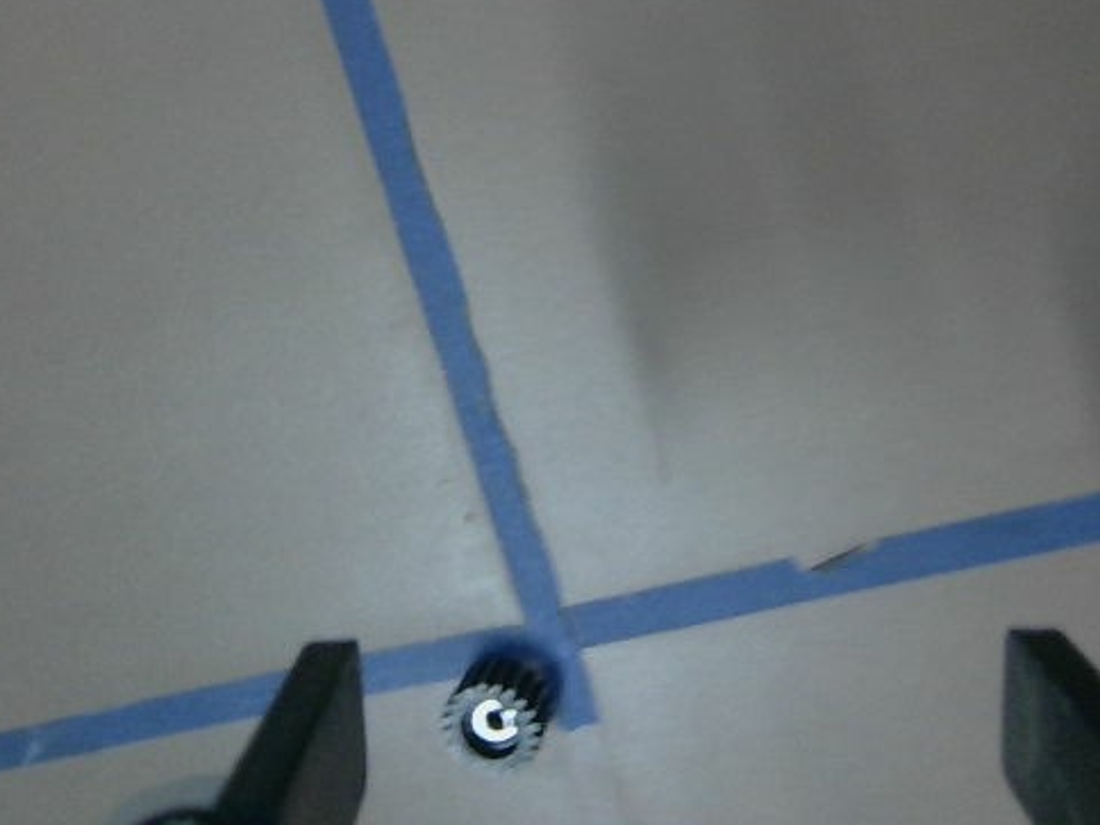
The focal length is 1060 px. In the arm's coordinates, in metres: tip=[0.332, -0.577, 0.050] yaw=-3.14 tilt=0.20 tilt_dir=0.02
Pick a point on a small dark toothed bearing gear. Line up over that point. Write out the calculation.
Small dark toothed bearing gear: at (498, 710)
Going straight down, the gripper lands at: (713, 527)
Gap right in the picture ≈ -0.046 m
Gap up in the picture ≈ -0.041 m
Picture right, in the arm's axes = (cos(yaw), sin(yaw)) = (cos(-3.14), sin(-3.14)) = (-1.000, -0.002)
Picture up, in the arm's axes = (-sin(yaw), cos(yaw)) = (0.002, -1.000)
Move = gap right × picture right + gap up × picture up = -0.046 × (-1.000, -0.002) + (-0.041) × (0.002, -1.000) = (0.046, 0.041) m
Goal = tip + move = (0.332, -0.577) + (0.046, 0.041) = (0.378, -0.536) m
Length of the move = √(0.046² + 0.041²) = 0.062 m
Lined up already (within 0.02 m)? 0.062 ≥ 0.02, so no
